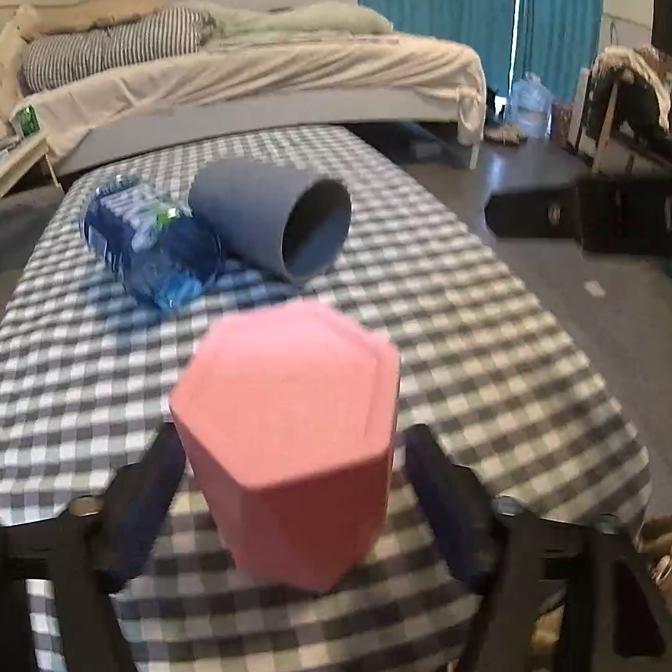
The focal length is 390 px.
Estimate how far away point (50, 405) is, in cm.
19.3
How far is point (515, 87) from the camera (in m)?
2.00
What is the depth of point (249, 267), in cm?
27.3
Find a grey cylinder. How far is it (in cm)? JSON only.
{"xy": [275, 217], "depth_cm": 21.2}
